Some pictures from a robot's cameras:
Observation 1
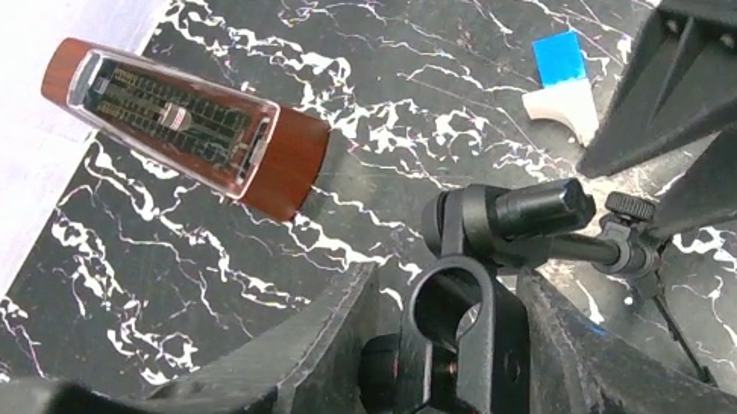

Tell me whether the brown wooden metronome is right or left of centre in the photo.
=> left
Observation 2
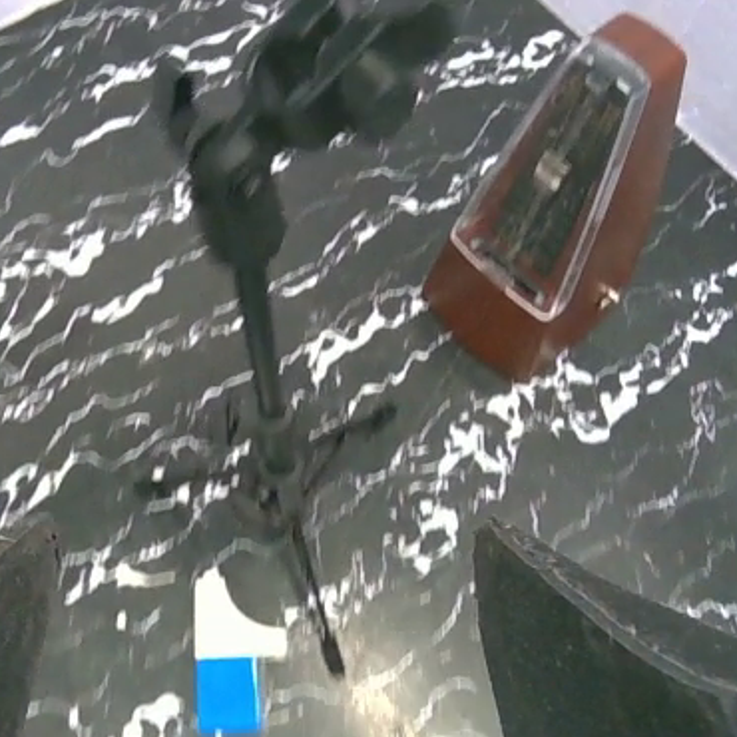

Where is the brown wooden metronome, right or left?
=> right
